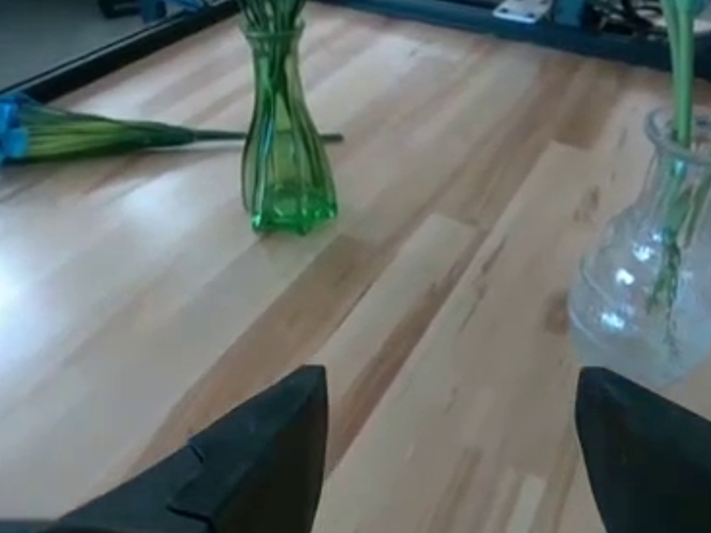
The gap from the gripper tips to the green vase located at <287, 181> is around 13 in.
